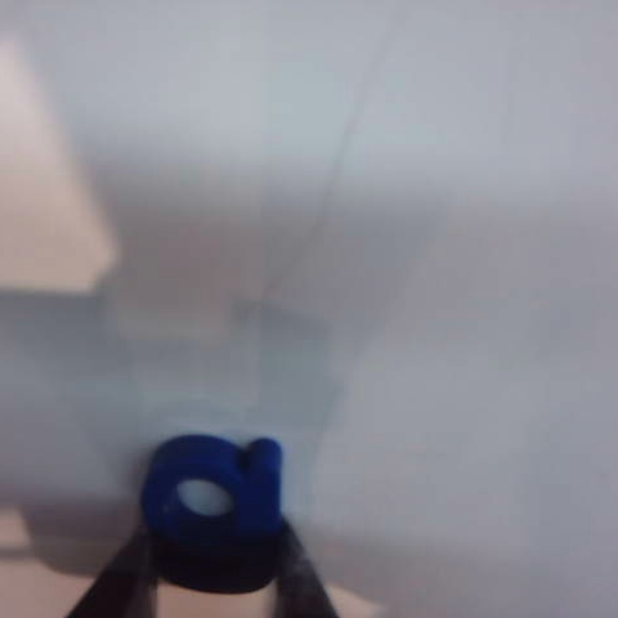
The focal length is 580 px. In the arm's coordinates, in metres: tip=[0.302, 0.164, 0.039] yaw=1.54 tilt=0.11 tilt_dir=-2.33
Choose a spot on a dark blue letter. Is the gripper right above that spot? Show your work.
Dark blue letter: pixel (213, 509)
Where the gripper would land: (214, 535)
Offset right in the picture ≈ 0.000 m
Offset up in the picture ≈ 0.001 m
Picture right, in the arm's axes = (cos(yaw), sin(yaw)) = (cos(1.54), sin(1.54)) = (0.031, 1.000)
Picture up, in the arm's axes = (-sin(yaw), cos(yaw)) = (-1.000, 0.031)
Move = offset right × picture right + offset up × picture up = 0.000 × (0.031, 1.000) + 0.001 × (-1.000, 0.031) = (-0.001, 0.000) m
Goal = tip + move = (0.302, 0.164) + (-0.001, 0.000) = (0.301, 0.164) m
Length of the move = √((-0.001)² + 0.000²) = 0.001 m
Lined up (within 0.02 m)? 0.001 < 0.02, so yes
